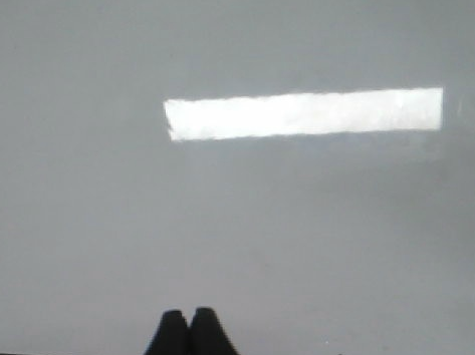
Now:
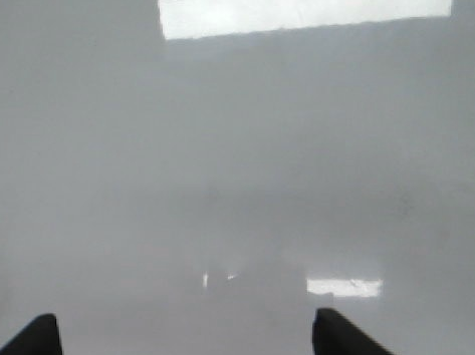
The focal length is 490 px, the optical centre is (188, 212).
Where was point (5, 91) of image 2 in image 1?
[9, 48]
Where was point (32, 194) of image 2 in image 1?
[21, 140]
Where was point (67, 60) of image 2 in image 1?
[72, 22]
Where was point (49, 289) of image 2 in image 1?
[26, 233]
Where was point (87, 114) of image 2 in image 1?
[85, 69]
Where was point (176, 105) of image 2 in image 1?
[172, 61]
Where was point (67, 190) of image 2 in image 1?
[57, 136]
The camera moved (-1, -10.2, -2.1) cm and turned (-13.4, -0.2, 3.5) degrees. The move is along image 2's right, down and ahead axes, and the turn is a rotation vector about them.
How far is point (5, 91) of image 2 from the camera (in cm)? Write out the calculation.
Same point in image 1: (9, 48)
Lens distortion: small
Corrected for the turn = (9, 48) rotated by (13.4, 0.2, -3.5) degrees = (-24, -79)
Shift in y = -79 - 91 = -170 px
Pixels from centre = -79 - 212 = -291 px
Depth = (focal length · move down - pixels from centre · move ahead) / shift = (490 · (-10.2) - (-291) · (-2.1)) / (-170) = (-4998 - 611.1) / (-170) = -5609.1 / (-170) = 33.0 cm
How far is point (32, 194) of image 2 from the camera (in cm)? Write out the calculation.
Same point in image 1: (21, 140)
Lens distortion: small
Corrected for the turn = (21, 140) rotated by (13.4, 0.2, -3.5) degrees = (5, 28)
Shift in y = 28 - 194 = -166 px
Pixels from centre = 28 - 212 = -184 px
Depth = (focal length · move down - pixels from centre · move ahead) / shift = (490 · (-10.2) - (-184) · (-2.1)) / (-166) = (-4998 - 386.4) / (-166) = -5384.4 / (-166) = 32.4 cm
